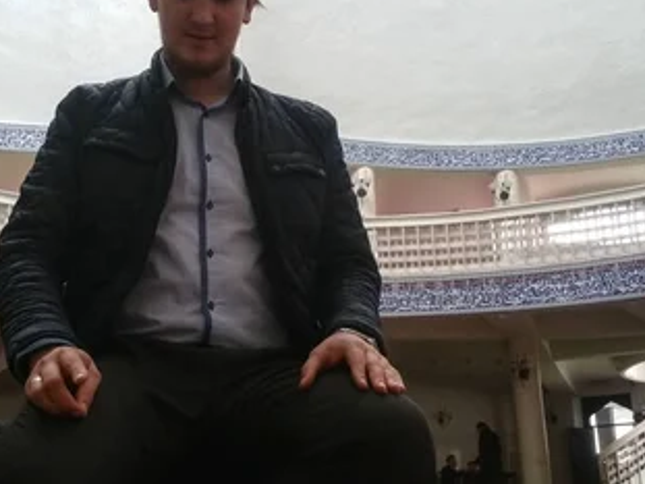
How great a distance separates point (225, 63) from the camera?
182cm

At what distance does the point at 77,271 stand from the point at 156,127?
29 centimetres

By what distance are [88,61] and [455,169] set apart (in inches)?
166

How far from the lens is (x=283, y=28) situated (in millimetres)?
11615

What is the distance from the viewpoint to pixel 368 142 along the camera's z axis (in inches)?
435

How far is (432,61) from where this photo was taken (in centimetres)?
1134

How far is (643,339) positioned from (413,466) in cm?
939

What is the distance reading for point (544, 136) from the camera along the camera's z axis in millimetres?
10910

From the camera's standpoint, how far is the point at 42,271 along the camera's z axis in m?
1.62

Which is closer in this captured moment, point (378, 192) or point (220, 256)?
point (220, 256)

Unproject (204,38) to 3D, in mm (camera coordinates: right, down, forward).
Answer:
(-207, -356, 1740)

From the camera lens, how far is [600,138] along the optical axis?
1066 centimetres

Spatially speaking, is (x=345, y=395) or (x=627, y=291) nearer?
(x=345, y=395)

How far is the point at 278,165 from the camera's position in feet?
5.96

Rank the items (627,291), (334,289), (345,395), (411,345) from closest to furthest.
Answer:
(345,395), (334,289), (627,291), (411,345)

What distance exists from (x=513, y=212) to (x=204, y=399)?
23.3 ft

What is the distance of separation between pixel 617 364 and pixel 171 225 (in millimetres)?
11175

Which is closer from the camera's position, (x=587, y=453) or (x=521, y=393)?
(x=521, y=393)

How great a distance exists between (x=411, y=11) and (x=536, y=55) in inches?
58.4

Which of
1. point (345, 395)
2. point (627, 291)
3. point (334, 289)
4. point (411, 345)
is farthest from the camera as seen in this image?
point (411, 345)

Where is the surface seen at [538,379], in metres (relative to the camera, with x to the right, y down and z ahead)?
(1.91, 1.22, 9.11)

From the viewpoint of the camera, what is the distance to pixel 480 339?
976cm

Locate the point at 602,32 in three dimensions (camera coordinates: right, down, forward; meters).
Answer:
(2.98, -2.24, 10.92)
